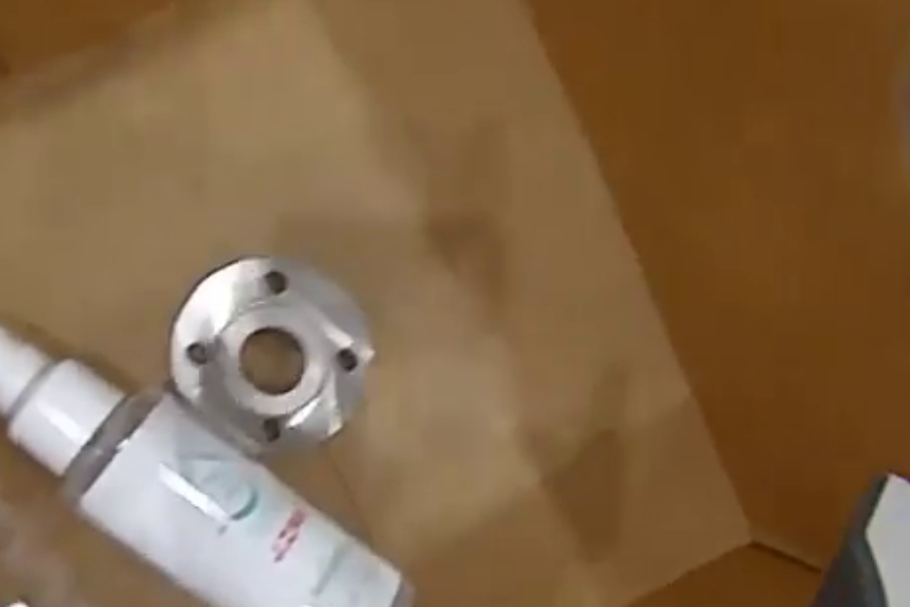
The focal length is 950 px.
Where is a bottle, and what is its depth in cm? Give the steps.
Pixel: (142, 470)
Endpoints: (128, 546), (215, 434)
Span in the image = √((215 - 128)² + (546 - 434)²) = 142 px
True span ≈ 3.6 cm
Distance from the camera = focal length × true span / span in the image = 950 × 3.6 / 142 = 24.1 cm
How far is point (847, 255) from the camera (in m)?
0.200
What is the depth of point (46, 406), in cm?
23.7
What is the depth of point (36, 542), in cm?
26.1
